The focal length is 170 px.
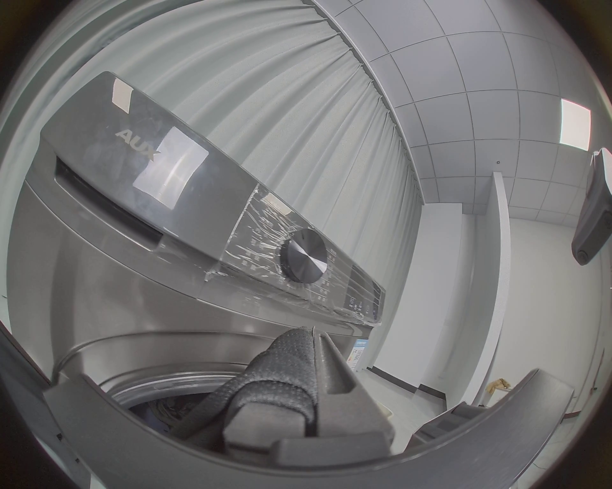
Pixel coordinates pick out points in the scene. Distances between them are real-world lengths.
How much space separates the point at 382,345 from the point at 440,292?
108.7 cm

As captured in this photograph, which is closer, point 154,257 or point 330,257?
point 154,257

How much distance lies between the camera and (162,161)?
9.4 cm

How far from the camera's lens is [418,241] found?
238.0 centimetres

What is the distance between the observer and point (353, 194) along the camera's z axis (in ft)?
3.73

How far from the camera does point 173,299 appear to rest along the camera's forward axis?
0.11 meters

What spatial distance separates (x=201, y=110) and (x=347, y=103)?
44.88 inches

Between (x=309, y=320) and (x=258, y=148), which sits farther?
(x=258, y=148)

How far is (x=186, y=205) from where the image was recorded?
0.357 ft

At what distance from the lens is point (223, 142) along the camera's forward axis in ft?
1.89

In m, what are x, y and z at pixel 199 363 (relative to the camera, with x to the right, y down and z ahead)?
(-0.109, 0.125, 0.132)

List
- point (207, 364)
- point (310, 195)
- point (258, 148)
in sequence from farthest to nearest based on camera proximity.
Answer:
point (310, 195), point (258, 148), point (207, 364)

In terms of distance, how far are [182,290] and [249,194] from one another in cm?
10.2

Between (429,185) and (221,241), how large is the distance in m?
3.14

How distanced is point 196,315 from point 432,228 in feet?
10.26

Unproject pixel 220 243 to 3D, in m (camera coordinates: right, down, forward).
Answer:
(-0.069, -0.001, 0.126)

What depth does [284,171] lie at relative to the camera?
780 millimetres

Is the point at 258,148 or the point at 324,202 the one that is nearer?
the point at 258,148

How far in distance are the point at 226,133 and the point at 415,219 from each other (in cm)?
273.3

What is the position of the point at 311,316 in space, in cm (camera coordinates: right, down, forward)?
(0.9, 9.5, 20.6)

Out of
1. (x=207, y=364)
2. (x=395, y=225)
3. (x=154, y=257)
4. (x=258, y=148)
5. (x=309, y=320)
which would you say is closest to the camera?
(x=154, y=257)

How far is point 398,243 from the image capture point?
1.84 meters

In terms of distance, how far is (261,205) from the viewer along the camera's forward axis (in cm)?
15.7
